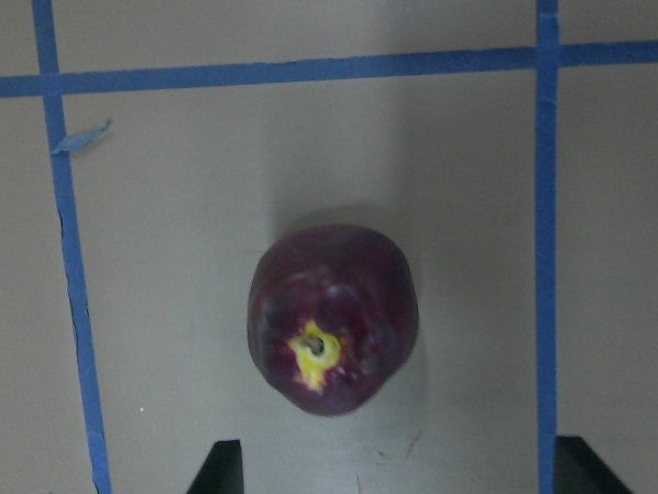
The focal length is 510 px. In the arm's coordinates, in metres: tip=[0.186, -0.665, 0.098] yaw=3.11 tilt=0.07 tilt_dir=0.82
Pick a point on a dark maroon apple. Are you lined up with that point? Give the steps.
Dark maroon apple: pixel (333, 308)
Where the gripper would land: (390, 383)
Offset right in the image ≈ -0.022 m
Offset up in the image ≈ 0.033 m
Image right, in the arm's axes = (cos(yaw), sin(yaw)) = (cos(3.11), sin(3.11)) = (-1.000, 0.032)
Image up, in the arm's axes = (-sin(yaw), cos(yaw)) = (-0.032, -1.000)
Move = offset right * image right + offset up * image up = -0.022 * (-1.000, 0.032) + 0.033 * (-0.032, -1.000) = (0.021, -0.034) m
Target = tip + move = (0.186, -0.665) + (0.021, -0.034) = (0.207, -0.699) m
Length of the move = sqrt(0.021^2 + (-0.034)^2) = 0.040 m
Lined up (within 0.02 m)? 0.040 >= 0.02, so no
